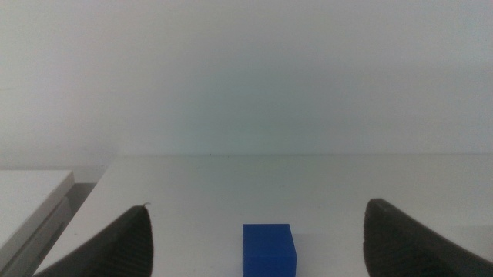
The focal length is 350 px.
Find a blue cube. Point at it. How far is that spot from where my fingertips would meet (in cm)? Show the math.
Where the fingertips would meet: pixel (261, 223), depth ≈ 11.9 cm
Blue cube: pixel (269, 252), depth ≈ 33.0 cm
Ahead = object depth - fingertip depth = 33.0 - 11.9 = 21.1 cm
Right of the fingertips ≈ 1.5 cm
Down from the fingertips ≈ 7.8 cm
Distance = √(ahead² + right² + down²) = √(21.1² + 1.5² + 7.8²) = 22.5 cm
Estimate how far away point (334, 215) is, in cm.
47.5
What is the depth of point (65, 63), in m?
0.582
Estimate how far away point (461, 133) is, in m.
0.641
